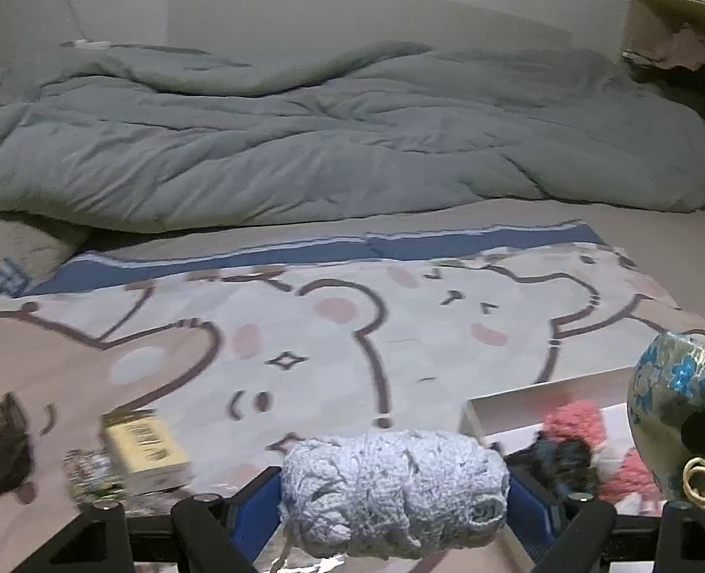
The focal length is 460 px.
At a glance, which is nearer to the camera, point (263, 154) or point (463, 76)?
point (263, 154)

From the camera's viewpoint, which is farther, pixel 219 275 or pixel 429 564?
pixel 219 275

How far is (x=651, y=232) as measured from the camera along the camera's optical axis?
2.617 ft

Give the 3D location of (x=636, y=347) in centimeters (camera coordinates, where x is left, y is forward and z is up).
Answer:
(-33.9, 47.2, -6.1)

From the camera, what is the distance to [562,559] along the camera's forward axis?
6.4 centimetres

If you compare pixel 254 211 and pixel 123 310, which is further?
pixel 254 211

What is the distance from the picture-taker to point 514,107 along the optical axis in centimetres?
98.3

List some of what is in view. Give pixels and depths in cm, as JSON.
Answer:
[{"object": "cartoon blanket", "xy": [296, 343], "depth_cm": 45.2}, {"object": "pale blue yarn ball", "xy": [395, 495], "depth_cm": 11.3}]

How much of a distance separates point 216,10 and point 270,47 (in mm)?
178

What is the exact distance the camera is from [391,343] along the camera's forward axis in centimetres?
46.1

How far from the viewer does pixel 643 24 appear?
3.848 feet

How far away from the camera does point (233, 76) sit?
2.932 ft

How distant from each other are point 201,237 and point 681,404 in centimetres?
65.3

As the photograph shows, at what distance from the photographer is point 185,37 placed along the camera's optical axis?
981 millimetres

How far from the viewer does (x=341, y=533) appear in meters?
0.110

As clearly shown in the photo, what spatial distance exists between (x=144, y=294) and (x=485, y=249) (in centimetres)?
46.1

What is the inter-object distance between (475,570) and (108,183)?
64.8 cm

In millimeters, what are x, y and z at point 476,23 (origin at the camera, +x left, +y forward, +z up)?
(-327, 1130, 772)
